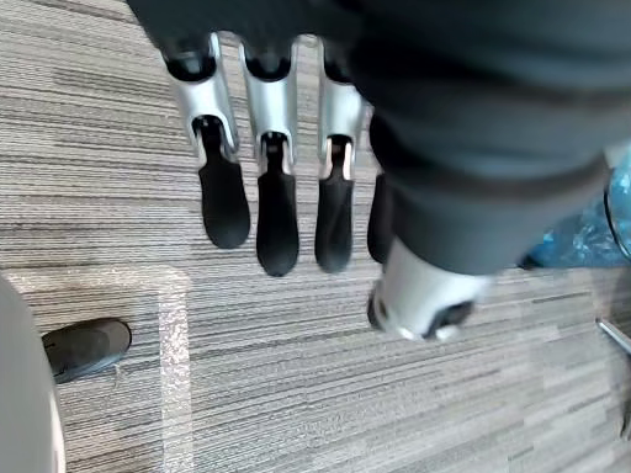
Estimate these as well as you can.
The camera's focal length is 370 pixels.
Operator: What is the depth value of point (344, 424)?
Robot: 64.8 centimeters
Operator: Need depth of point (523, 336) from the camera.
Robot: 92.2 centimeters
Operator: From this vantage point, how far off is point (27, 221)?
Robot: 47.6 centimeters
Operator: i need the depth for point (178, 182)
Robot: 57.4 centimeters
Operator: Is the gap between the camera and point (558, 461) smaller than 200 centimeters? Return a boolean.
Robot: true
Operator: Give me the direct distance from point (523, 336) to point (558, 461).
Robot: 31.8 centimeters
